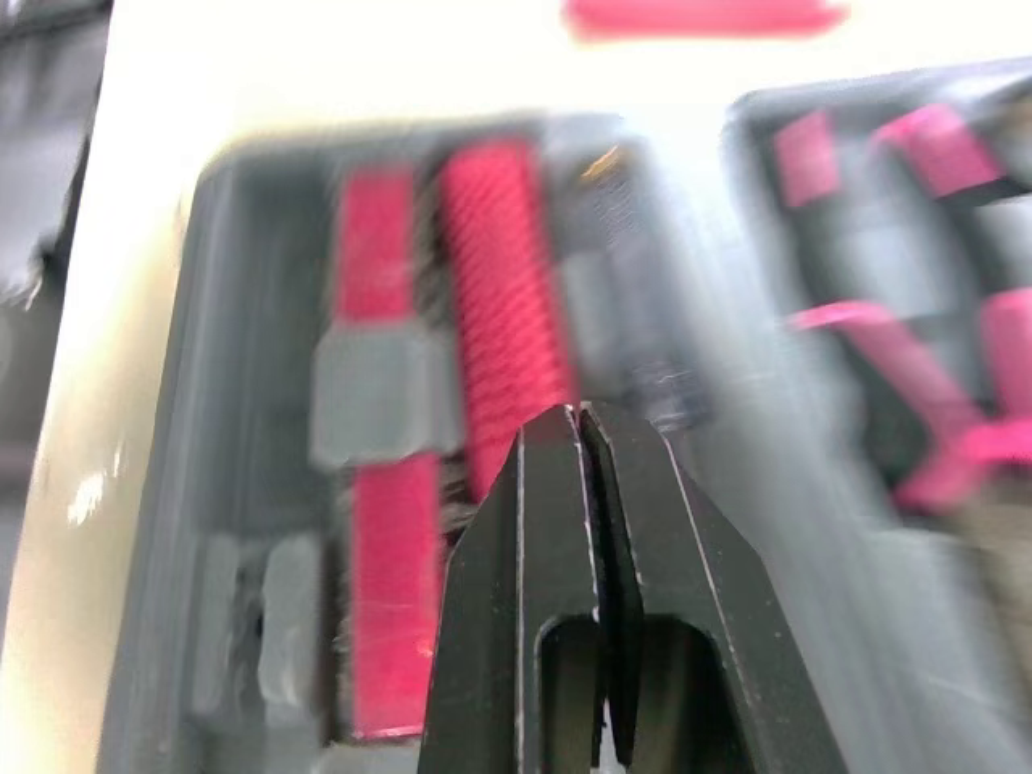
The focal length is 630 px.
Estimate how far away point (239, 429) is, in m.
0.123
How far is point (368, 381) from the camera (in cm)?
12.2
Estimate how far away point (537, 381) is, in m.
0.120
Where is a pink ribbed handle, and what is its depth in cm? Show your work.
Position in the image: (503, 308)
Edge pixels: (458, 323), (558, 314)
Size in pixels = √((558 - 458)² + (323 - 314)²) = 100 px
Physical size ≈ 2.0 cm
Depth = focal length × physical size / size in pixels = 630 × 2.0 / 100 = 12.6 cm
